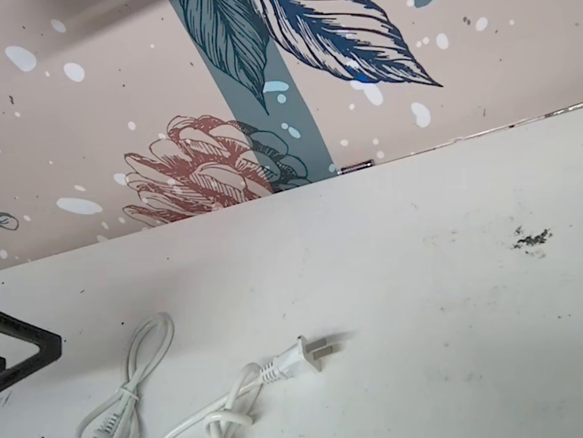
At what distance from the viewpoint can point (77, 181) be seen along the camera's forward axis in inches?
27.07

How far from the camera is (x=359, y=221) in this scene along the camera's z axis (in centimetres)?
48.9

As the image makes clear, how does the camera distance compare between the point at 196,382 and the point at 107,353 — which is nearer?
the point at 196,382

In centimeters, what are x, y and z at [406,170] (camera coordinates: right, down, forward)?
(12.0, -4.8, 50.7)

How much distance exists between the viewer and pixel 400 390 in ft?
1.155

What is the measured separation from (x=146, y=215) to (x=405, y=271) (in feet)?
1.340

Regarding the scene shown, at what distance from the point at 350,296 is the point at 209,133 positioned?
272mm

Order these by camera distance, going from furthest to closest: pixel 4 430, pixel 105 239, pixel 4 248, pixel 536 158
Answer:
pixel 4 248 > pixel 105 239 > pixel 4 430 > pixel 536 158

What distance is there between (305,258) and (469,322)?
0.576 ft

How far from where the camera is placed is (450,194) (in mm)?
455

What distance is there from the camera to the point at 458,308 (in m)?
0.372

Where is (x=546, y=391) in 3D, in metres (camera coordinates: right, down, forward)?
(0.155, 0.097, 0.304)

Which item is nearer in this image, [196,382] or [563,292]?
[563,292]

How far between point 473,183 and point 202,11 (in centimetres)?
31.1

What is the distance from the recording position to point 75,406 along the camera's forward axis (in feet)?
1.659

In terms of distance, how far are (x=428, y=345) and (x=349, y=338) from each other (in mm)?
65

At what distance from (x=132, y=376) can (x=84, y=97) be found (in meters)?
0.307

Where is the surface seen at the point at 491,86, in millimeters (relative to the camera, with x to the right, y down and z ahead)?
(204, -126, 489)

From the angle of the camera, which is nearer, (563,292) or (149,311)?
(563,292)

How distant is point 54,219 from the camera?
74.0cm

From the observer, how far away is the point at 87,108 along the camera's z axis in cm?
61.0

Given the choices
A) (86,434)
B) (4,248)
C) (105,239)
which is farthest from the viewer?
(4,248)

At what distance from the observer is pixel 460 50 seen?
1.560 ft
